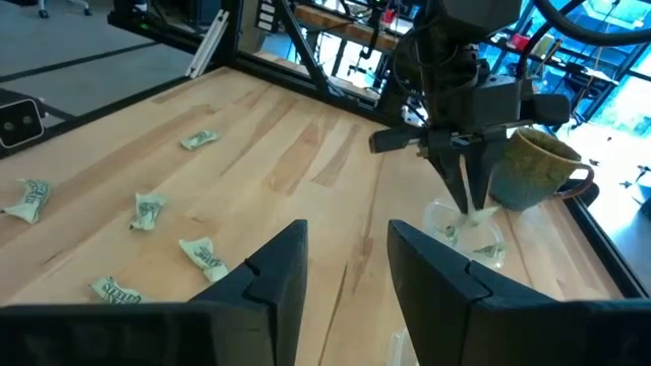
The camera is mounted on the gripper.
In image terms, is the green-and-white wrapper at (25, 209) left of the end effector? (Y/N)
Y.
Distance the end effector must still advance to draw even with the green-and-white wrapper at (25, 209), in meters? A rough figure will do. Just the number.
0.16
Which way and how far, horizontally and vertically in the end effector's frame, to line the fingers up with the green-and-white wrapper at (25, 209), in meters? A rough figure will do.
0.27 to the left; 0.07 down
